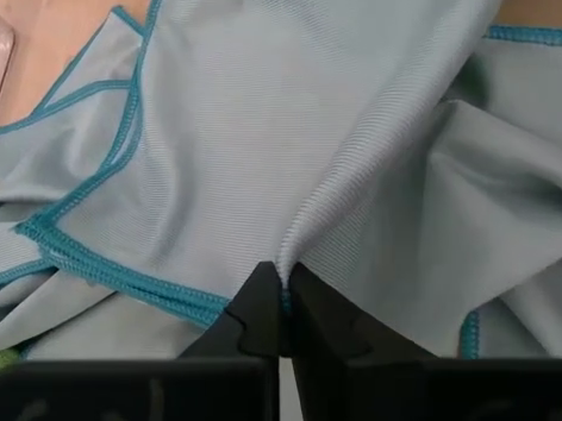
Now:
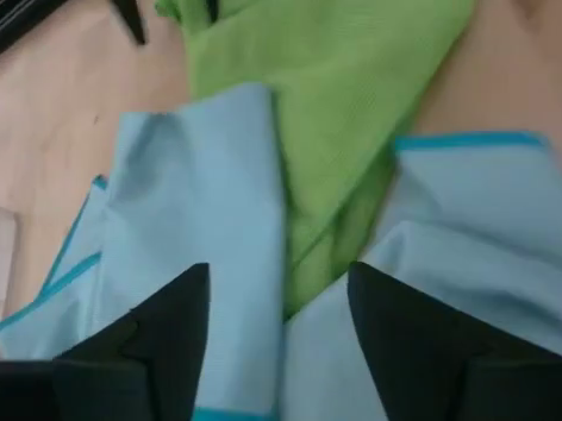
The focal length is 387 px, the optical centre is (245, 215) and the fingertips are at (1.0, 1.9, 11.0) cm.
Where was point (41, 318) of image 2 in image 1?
[28, 136]
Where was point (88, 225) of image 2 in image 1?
[97, 55]
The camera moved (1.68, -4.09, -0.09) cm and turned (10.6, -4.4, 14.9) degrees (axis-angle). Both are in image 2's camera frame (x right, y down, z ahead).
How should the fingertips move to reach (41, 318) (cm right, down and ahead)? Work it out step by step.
Same point in image 1: (28, 136)
Lens distortion: small
With the camera's turn undone = (28, 136) rotated by (-10.6, 4.4, -14.9) degrees = (63, 261)
Disparity in y = 261 − 318 = -57 px
Pixels from centre = 261 − 215 = 46 px
Depth = (focal length × move down − pixels from centre × move ahead) / disparity = (387 × (-4.09) − 46 × (-0.09)) / (-57) = (-1582.83 − (-4.14)) / (-57) = -1578.69 / (-57) = 27.7 cm
Right of the camera ≈ -14.8 cm
Down from the camera ≈ 7.4 cm
From the fingertips = (right, down, depth) − fingertips = (-14.8, 7.4, 27.7) − (1.0, 1.9, 11.0) = (-15.8, 5.5, 16.7) cm
If I closed now, would that point be between the fingertips? no
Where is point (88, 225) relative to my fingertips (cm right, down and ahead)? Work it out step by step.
Same point in image 1: (97, 55)
Lens distortion: small
With the camera's turn undone = (97, 55) rotated by (-10.6, 4.4, -14.9) degrees = (112, 172)
Disparity in y = 172 − 225 = -53 px
Pixels from centre = 172 − 215 = -43 px
Depth = (focal length × move down − pixels from centre × move ahead) / disparity = (387 × (-4.09) − (-43) × (-0.09)) / (-53) = (-1582.83 − 3.87) / (-53) = -1586.7 / (-53) = 29.9 cm
Right of the camera = (x − centre x) × depth / focal length = (88 − 245) × 29.9 / 387 = -12.1 cm
Down from the camera = (y − centre y) × depth / focal length = (225 − 215) × 29.9 / 387 = 0.8 cm
From the fingertips = (right, down, depth) − fingertips = (-12.1, 0.8, 29.9) − (1.0, 1.9, 11.0) = (-13.1, -1.1, 18.9) cm
If I closed now, would that point be between the fingertips? no
